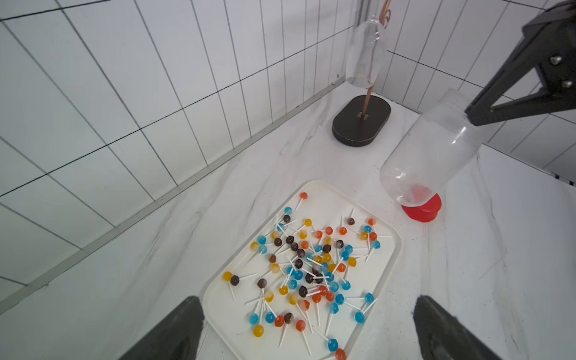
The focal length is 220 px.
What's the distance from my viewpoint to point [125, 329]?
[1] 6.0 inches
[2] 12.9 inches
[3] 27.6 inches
[2]
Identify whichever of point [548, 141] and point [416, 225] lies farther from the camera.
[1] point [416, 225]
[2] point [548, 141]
[2]
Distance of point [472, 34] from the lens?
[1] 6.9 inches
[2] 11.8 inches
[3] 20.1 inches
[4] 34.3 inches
[3]
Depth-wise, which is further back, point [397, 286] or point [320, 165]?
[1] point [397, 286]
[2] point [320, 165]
[2]
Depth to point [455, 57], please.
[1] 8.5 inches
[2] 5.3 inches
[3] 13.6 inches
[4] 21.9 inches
[4]
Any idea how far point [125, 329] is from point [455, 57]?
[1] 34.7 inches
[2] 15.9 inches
[1]
